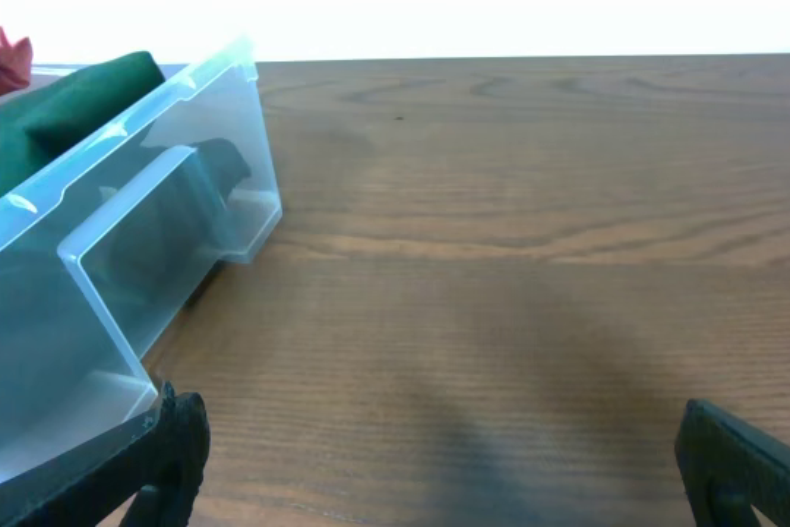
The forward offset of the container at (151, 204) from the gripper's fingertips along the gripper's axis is 16.6 cm.
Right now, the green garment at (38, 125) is 24.0 cm from the gripper tips.
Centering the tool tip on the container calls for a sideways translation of 15.4 cm left.
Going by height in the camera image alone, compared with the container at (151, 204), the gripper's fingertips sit lower.
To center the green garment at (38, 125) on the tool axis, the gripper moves 18.5 cm left and 3.9 cm up.
